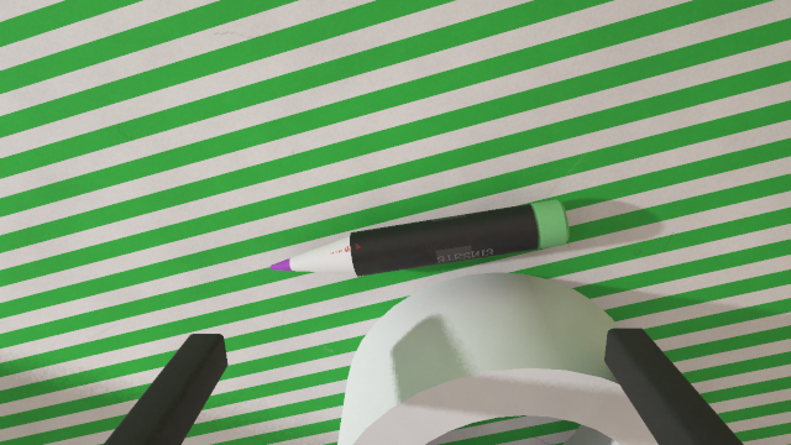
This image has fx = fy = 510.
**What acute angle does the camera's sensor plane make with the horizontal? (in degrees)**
23°.

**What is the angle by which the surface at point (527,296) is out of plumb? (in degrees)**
0°.

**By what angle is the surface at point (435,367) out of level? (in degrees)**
90°.

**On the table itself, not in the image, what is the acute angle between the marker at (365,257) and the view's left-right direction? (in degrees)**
10°.

